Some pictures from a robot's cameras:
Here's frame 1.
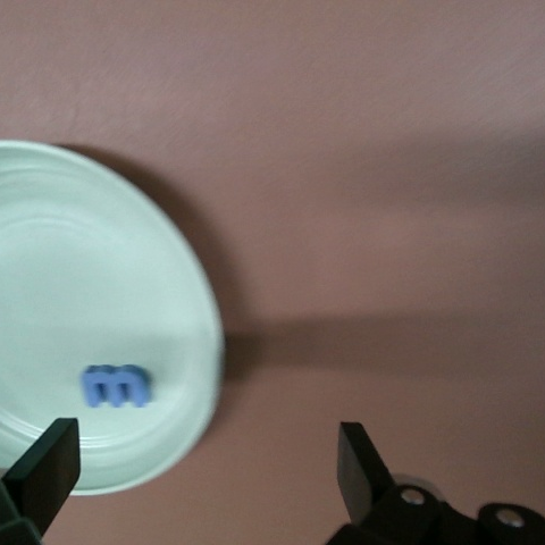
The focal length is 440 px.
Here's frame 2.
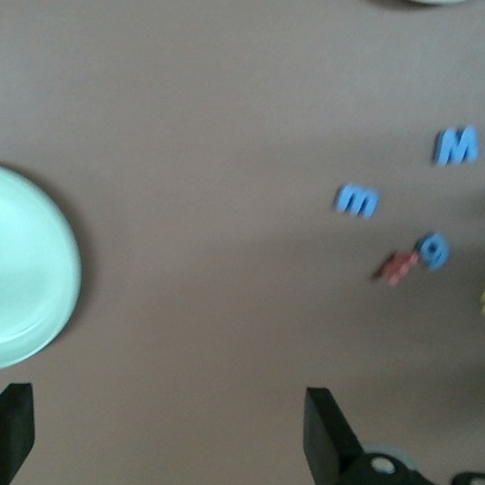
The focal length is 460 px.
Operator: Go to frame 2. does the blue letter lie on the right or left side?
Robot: right
